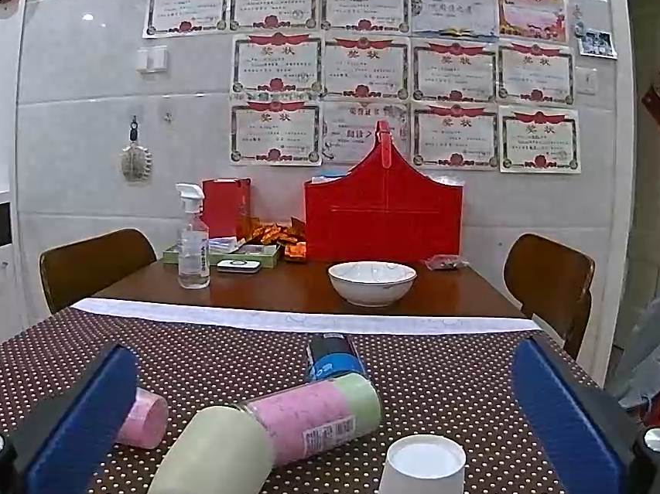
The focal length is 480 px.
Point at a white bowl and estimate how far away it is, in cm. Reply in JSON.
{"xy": [370, 284], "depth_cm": 85.1}
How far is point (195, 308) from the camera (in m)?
0.820
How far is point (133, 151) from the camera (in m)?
1.460
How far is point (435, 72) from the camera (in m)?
1.387
